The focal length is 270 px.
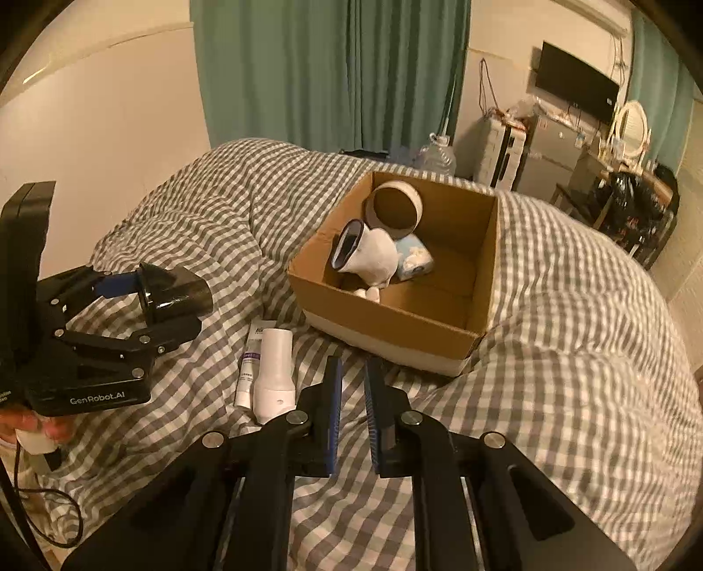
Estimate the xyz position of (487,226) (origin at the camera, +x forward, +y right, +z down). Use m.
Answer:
(0.339, 0.190, -0.095)

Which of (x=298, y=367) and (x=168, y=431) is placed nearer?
(x=168, y=431)

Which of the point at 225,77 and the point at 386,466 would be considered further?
the point at 225,77

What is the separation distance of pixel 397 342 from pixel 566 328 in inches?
7.88

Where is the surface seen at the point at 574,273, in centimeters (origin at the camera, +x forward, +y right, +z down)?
(29.8, 32.7, -3.1)

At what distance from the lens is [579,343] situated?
220mm

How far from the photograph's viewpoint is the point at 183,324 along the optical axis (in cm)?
15.3

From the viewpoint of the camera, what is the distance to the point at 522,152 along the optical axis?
1418 mm

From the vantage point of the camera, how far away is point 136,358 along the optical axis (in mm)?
111

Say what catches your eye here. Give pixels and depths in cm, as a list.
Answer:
- white bottle [275,374]: 26.2 cm
- tissue pack [415,259]: 35.2 cm
- cardboard box [382,316]: 22.2 cm
- round cardboard tube [396,207]: 38.5 cm
- small tube [248,369]: 27.5 cm

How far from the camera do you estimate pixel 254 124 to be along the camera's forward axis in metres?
1.07

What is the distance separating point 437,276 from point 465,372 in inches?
5.78

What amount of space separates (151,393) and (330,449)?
0.23 meters

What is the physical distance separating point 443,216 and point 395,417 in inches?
13.36

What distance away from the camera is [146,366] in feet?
0.36

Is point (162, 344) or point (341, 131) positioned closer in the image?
point (162, 344)

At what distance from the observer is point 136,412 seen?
0.18 m

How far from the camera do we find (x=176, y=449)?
185mm
